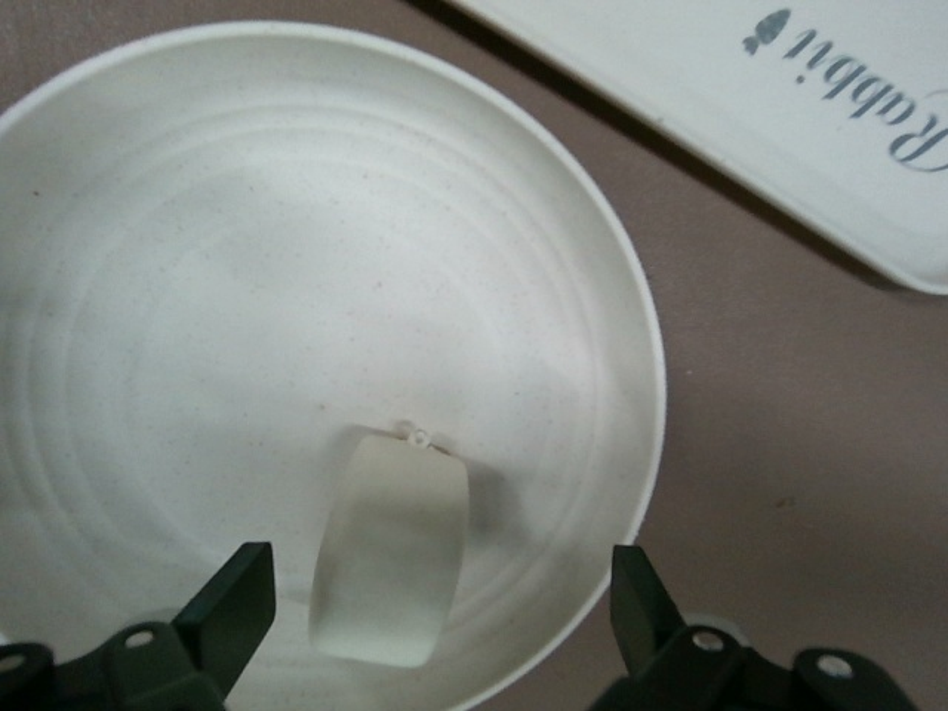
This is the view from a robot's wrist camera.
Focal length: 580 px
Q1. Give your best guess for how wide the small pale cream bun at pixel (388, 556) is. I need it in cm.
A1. Around 3.7 cm, I'd say.

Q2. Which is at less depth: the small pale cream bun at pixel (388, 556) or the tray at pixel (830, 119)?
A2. The small pale cream bun, by the look of it.

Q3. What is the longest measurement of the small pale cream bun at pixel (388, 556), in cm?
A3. 6.5 cm.

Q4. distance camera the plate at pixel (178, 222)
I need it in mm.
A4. Looks like 159 mm.

